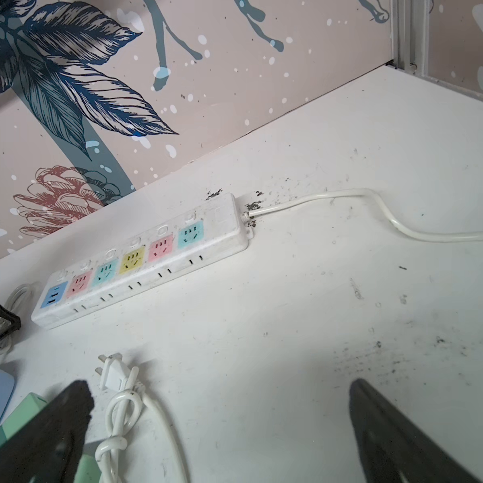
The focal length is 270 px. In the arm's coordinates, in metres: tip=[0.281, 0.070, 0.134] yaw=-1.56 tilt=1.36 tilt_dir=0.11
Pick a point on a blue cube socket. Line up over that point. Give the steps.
Blue cube socket: at (55, 292)
Where the gripper would land: (302, 472)
Gap right in the image ≈ -0.283 m
Gap up in the image ≈ 0.202 m
Image right, in the arm's axes = (cos(yaw), sin(yaw)) = (cos(-1.56), sin(-1.56)) = (0.011, -1.000)
Image up, in the arm's axes = (-sin(yaw), cos(yaw)) = (1.000, 0.011)
Move = gap right × image right + gap up × image up = -0.283 × (0.011, -1.000) + 0.202 × (1.000, 0.011) = (0.199, 0.285) m
Goal = tip + move = (0.281, 0.070) + (0.199, 0.285) = (0.480, 0.355) m
Distance to move = √(0.199² + 0.285²) = 0.348 m
Lined up to begin with (within 0.02 m)? 0.348 ≥ 0.02, so no
